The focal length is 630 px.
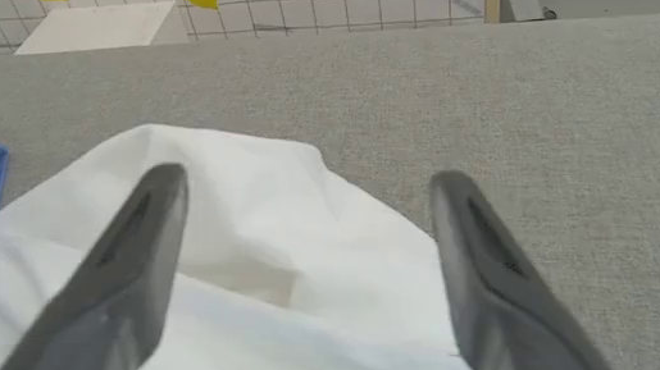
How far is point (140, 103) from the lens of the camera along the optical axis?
1.177 feet

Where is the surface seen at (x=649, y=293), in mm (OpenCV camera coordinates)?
(108, 36, 226)

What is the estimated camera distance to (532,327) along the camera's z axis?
0.276 ft

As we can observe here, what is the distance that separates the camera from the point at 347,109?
32.6cm

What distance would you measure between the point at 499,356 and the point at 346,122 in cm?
24.0

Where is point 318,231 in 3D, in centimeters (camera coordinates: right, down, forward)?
(-0.4, 1.5, 21.0)

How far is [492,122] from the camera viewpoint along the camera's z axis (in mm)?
304

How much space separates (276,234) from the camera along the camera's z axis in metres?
0.202

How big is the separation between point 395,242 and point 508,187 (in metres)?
0.072

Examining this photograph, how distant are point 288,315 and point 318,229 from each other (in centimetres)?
3.4

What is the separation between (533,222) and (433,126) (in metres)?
0.074

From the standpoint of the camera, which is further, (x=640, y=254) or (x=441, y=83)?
(x=441, y=83)

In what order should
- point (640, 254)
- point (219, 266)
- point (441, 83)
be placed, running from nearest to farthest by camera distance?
point (219, 266) < point (640, 254) < point (441, 83)

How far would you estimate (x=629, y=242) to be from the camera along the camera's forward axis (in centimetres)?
24.3

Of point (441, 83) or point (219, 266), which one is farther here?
point (441, 83)

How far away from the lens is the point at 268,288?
0.201 meters

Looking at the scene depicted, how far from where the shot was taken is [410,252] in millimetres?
222

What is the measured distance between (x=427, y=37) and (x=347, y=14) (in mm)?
575

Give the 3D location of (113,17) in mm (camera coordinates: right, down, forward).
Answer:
(-336, -260, 944)

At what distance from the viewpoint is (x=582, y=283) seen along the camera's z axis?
9.09 inches

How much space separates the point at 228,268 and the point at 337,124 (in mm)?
133

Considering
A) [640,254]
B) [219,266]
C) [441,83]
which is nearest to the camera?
[219,266]
